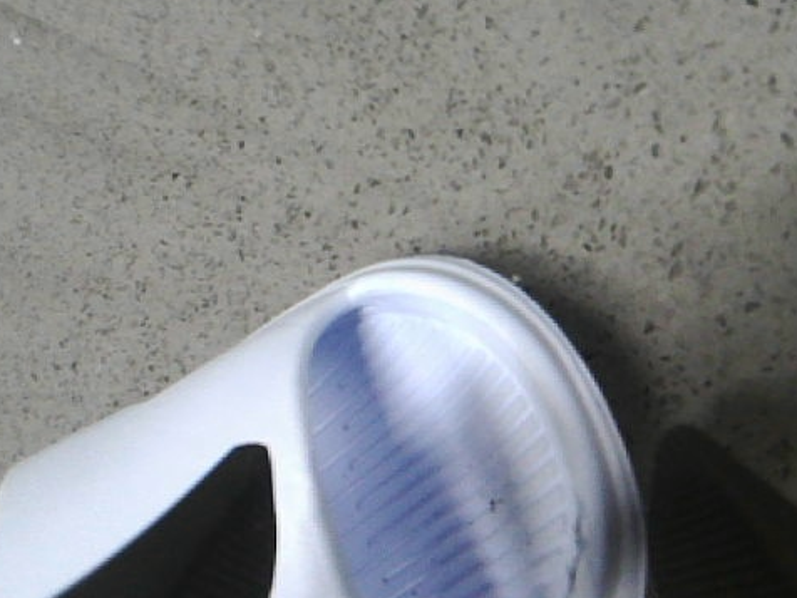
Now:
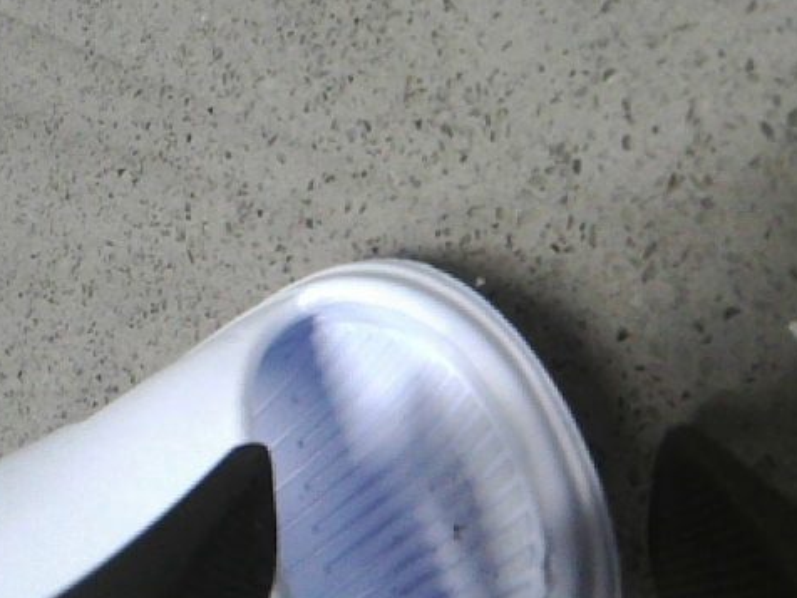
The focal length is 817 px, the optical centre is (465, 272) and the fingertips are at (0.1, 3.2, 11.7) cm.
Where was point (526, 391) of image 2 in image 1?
[562, 375]
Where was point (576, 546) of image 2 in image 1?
[606, 515]
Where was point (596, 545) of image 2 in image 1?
[624, 514]
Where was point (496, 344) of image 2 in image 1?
[534, 332]
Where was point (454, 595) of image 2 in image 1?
[489, 563]
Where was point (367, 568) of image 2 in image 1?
[407, 541]
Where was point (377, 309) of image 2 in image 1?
[421, 300]
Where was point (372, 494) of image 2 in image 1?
[413, 473]
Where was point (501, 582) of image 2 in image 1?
[534, 549]
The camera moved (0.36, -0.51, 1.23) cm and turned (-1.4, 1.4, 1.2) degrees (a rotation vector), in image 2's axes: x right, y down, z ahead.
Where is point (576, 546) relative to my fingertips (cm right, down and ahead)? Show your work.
In image 1: (606, 515)
Lens distortion: small
Corrected for the turn = (606, 515) rotated by (1.4, -1.4, -1.2) degrees = (589, 490)
Parallax in y = 490 - 546 = -56 px
Pixels from centre = 490 - 272 = 218 px
Depth = (focal length * move down - pixels from centre * move ahead) / parallax = (817 * (-0.51) - 218 * 1.23) / (-56) = (-416.67 - 268.14) / (-56) = -684.81 / (-56) = 12.2 cm
Right of the camera = (x - centre x) * depth / focal length = (576 - 465) * 12.2 / 817 = 1.7 cm
Down from the camera = (y - centre y) * depth / focal length = (546 - 272) * 12.2 / 817 = 4.1 cm
From the fingertips = (right, down, depth) - fingertips = (1.7, 4.1, 12.2) - (0.1, 3.2, 11.7) = (1.6, 0.9, 0.5) cm
Would closing now pinch that exact spot? maybe
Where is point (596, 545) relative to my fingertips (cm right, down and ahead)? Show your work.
In image 1: (624, 514)
Lens distortion: small
Corrected for the turn = (624, 514) rotated by (1.4, -1.4, -1.2) degrees = (607, 488)
Parallax in y = 488 - 545 = -57 px
Pixels from centre = 488 - 272 = 216 px
Depth = (focal length * move down - pixels from centre * move ahead) / parallax = (817 * (-0.51) - 216 * 1.23) / (-57) = (-416.67 - 265.68) / (-57) = -682.35 / (-57) = 12.0 cm
Right of the camera = (x - centre x) * depth / focal length = (596 - 465) * 12.0 / 817 = 1.9 cm
Down from the camera = (y - centre y) * depth / focal length = (545 - 272) * 12.0 / 817 = 4.0 cm
From the fingertips = (right, down, depth) - fingertips = (1.9, 4.0, 12.0) - (0.1, 3.2, 11.7) = (1.8, 0.8, 0.3) cm
Would closing now pinch that exact spot? yes
